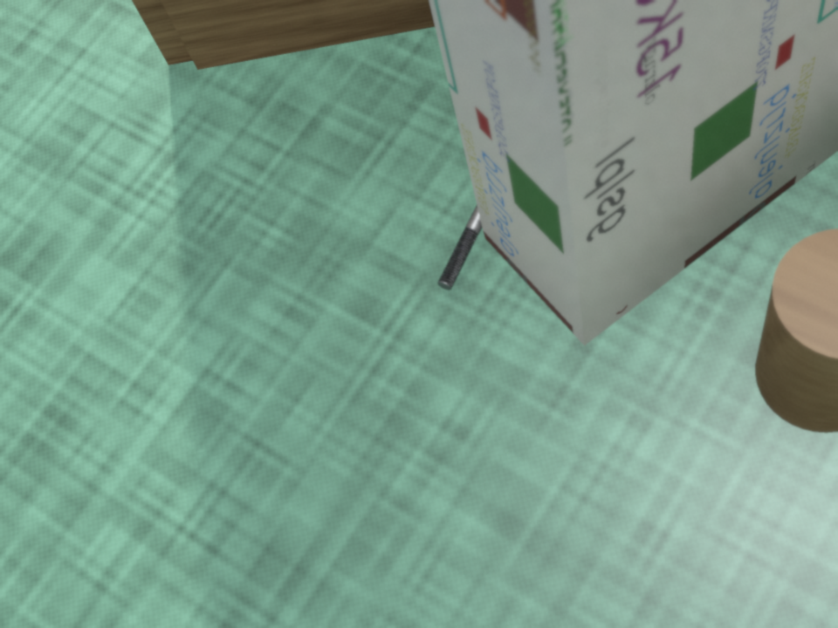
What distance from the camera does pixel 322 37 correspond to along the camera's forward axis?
341 mm

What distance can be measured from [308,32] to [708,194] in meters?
0.13

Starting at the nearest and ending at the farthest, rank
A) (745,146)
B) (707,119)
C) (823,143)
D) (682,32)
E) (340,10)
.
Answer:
(682,32), (707,119), (745,146), (823,143), (340,10)

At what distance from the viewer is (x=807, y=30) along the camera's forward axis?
0.796ft

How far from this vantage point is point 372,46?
342 mm

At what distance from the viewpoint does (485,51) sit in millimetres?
218

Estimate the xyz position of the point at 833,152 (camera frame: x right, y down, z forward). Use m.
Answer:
(0.102, -0.040, 0.302)

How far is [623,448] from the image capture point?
0.923 ft

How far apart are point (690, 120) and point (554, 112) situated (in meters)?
0.04

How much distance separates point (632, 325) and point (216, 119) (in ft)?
0.42

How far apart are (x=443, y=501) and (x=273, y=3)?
140mm

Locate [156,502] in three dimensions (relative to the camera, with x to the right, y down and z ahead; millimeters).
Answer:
(-63, 45, 294)

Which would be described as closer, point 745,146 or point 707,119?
point 707,119

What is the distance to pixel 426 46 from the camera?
0.34 m

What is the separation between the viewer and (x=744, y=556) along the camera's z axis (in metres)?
0.27

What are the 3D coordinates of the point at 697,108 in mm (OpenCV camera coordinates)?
(53, -40, 237)

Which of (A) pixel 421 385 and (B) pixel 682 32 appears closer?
(B) pixel 682 32

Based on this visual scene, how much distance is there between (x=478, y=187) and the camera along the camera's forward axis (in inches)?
11.12

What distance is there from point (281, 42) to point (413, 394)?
0.11 metres

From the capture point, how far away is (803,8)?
9.22 inches

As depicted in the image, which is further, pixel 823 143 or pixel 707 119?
pixel 823 143

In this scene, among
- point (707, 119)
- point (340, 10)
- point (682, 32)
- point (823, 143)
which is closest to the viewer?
point (682, 32)

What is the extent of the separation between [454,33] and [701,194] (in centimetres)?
7.4
